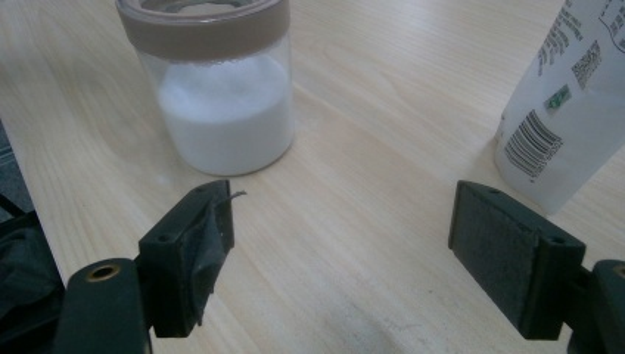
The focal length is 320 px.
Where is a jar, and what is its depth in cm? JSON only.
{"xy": [211, 43], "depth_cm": 13.6}
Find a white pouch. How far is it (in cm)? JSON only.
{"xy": [560, 134], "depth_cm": 15.1}
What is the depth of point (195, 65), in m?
0.143
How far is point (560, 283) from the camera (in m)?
0.065
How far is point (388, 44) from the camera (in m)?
0.317
